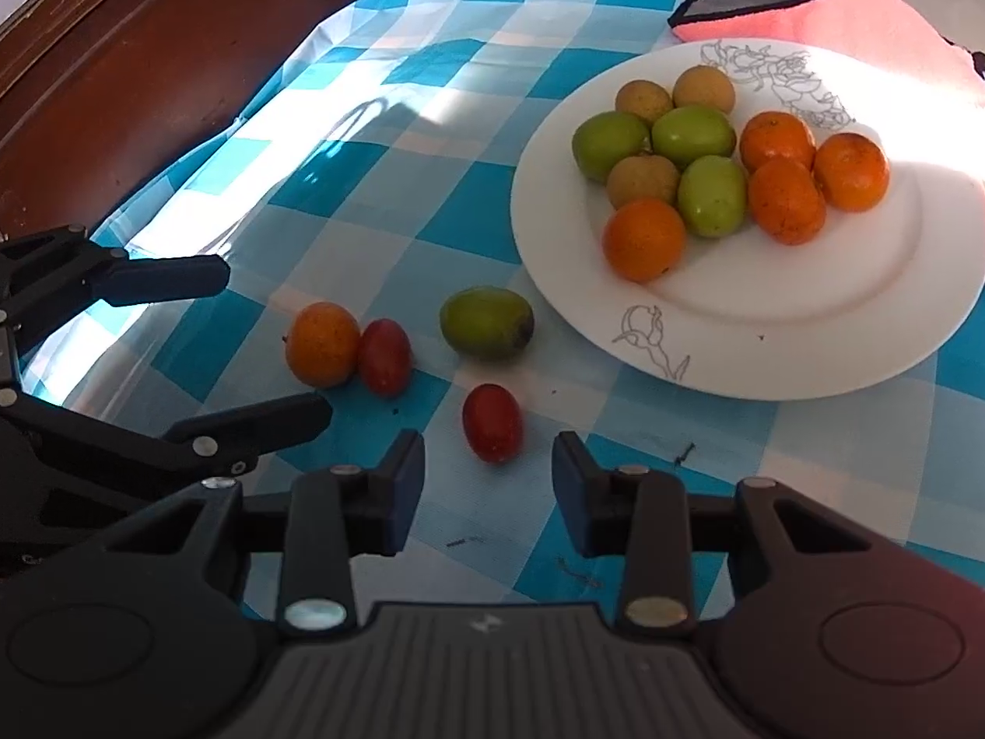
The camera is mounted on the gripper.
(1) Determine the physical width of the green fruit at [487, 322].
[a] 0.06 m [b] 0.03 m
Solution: b
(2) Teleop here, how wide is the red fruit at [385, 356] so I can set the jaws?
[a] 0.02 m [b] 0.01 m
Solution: a
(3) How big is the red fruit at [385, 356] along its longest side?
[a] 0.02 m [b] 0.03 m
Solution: b
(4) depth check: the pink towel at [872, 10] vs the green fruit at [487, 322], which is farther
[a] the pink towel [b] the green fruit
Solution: a
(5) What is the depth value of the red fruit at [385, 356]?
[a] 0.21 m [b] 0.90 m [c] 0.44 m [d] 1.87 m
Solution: a
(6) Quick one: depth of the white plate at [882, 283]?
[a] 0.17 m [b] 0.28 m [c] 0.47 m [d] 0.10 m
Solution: a
